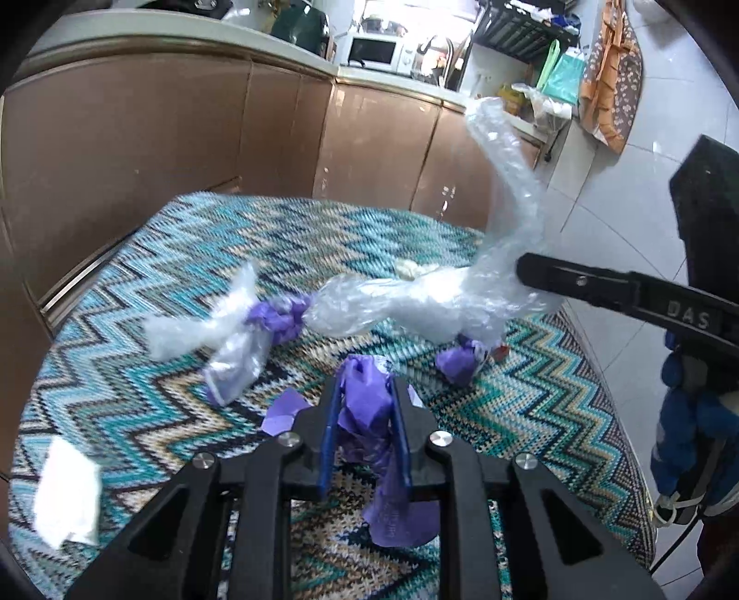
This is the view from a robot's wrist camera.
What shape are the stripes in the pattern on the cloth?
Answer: The stripes are zigzags.
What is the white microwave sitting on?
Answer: The kitchen counter
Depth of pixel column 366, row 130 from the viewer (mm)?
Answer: Somewhere near 1002 mm.
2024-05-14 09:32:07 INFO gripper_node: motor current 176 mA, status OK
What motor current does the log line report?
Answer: The log line reports a motor current of 176 mA.
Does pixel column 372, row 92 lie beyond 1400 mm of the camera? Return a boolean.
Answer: False
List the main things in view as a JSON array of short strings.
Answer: ["zigzag-patterned cloth", "crumpled purple pieces", "clear plastic", "white piece of paper or tissue", "black gripper jaws", "second black gripper", "blue glove", "brown cabinets", "counter", "microwave", "faucet", "black rack", "hanging brown patterned cloth", "tiled wall"]
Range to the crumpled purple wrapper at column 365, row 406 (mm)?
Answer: I'd estimate 109 mm.
